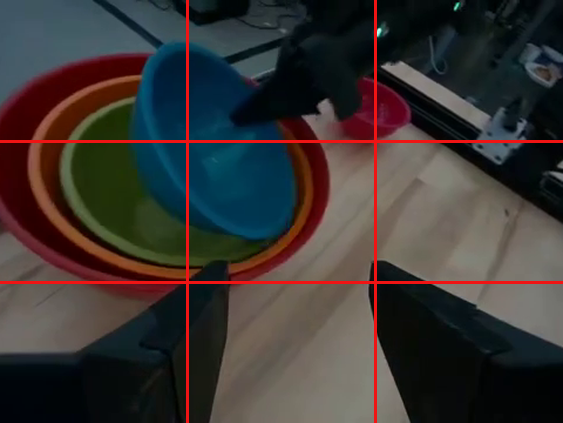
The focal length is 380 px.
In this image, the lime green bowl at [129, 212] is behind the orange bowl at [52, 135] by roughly 5 centimetres.
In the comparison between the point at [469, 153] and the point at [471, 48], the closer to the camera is the point at [469, 153].
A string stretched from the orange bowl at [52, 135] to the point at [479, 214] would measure 51 centimetres.
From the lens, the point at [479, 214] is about 52 centimetres away.
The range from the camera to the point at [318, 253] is 41 centimetres.
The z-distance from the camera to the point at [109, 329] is 30 centimetres.
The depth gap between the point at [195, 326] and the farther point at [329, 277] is 32 centimetres.
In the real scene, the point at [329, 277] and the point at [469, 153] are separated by 36 centimetres, point to point.
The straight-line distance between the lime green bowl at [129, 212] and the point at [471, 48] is 344 centimetres.
